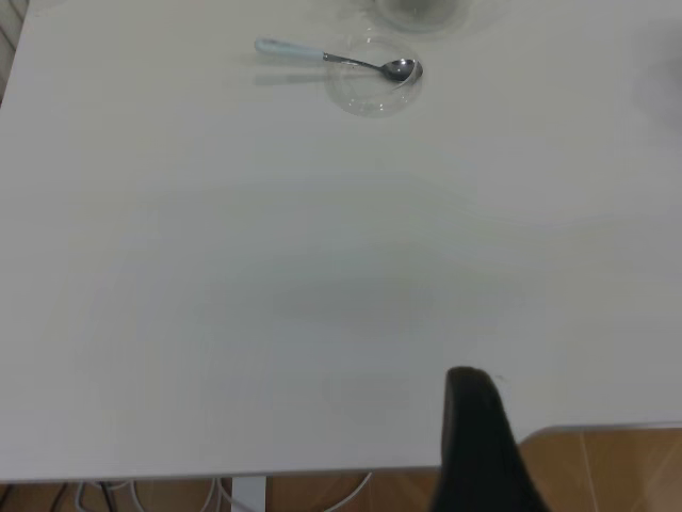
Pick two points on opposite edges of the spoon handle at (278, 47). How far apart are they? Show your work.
Real size: about 6.3 cm
Endpoints: (254, 44), (323, 55)
Size in pixels = sqrt((323 - 254)^2 + (55 - 44)^2) = 70 px
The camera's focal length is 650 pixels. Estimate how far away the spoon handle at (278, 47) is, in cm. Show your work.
Depth = focal length * real size / size in pixels = 650 * 6.3 / 70 = 58.5 cm
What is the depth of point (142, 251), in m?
0.517
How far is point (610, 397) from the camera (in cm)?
45.8
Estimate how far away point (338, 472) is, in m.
0.442
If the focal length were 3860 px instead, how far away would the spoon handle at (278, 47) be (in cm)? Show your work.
Depth = focal length * real size / size in pixels = 3860 * 6.3 / 70 = 347.4 cm
